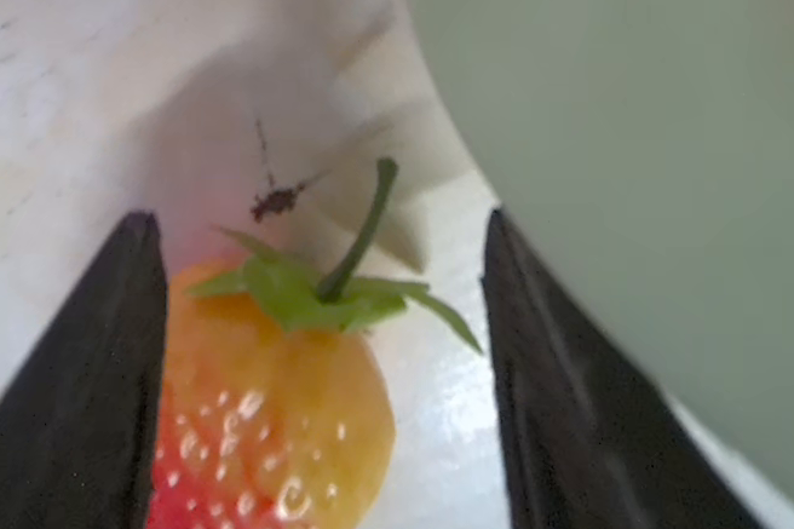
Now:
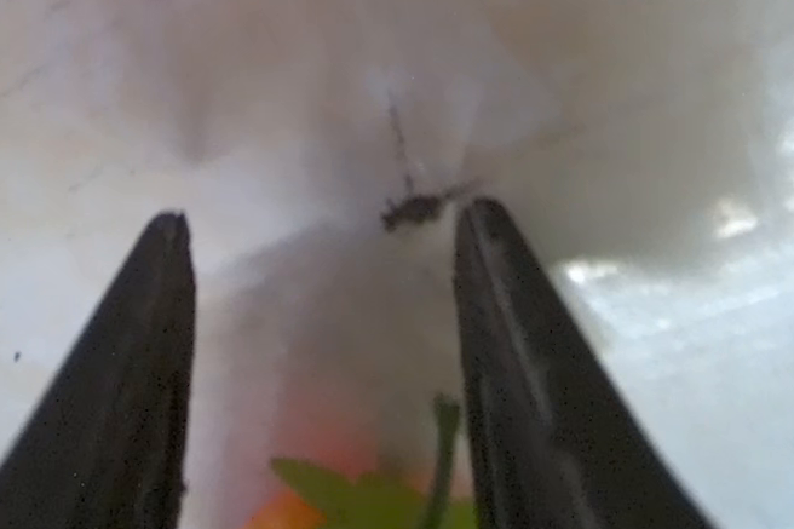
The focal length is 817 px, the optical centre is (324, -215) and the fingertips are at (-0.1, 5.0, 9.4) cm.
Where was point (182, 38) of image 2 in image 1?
[102, 77]
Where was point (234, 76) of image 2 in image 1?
[141, 106]
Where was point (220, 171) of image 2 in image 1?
[131, 186]
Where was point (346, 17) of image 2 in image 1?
[223, 50]
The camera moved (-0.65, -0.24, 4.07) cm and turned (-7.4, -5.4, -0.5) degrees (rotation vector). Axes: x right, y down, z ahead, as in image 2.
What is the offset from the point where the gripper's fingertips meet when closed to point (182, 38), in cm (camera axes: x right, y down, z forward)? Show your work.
In image 1: (102, 77)
Lens distortion: small, but non-square pixels can throw off triangulation
Depth ≈ 10.2 cm
Right of the camera ≈ -1.8 cm
Down from the camera ≈ 3.0 cm
Offset = (right, down, depth) - fingertips = (-1.8, 3.0, 10.2) - (-0.1, 5.0, 9.4) = (-1.7, -2.0, 0.8) cm
Between the fingers? no
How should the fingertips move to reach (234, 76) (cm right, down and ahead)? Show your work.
In image 1: (141, 106)
Lens distortion: small, but non-square pixels can throw off triangulation
Depth ≈ 10.1 cm
Right of the camera ≈ -1.1 cm
Down from the camera ≈ 3.4 cm
Offset = (right, down, depth) - fingertips = (-1.1, 3.4, 10.1) - (-0.1, 5.0, 9.4) = (-1.0, -1.6, 0.7) cm
Between the fingers? maybe
